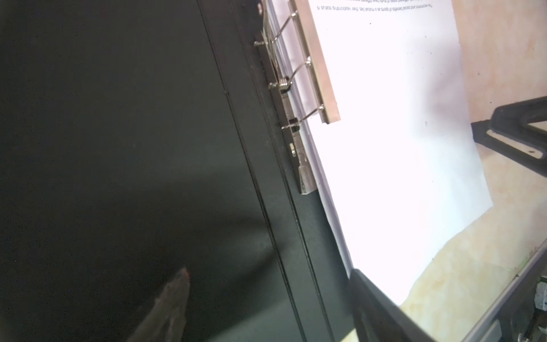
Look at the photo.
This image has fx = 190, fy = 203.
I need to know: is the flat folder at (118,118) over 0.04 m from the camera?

yes

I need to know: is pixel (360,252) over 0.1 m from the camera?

yes

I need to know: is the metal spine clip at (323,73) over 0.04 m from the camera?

yes

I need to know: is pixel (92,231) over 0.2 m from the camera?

no

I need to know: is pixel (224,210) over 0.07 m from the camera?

yes

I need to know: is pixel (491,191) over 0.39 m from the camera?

no

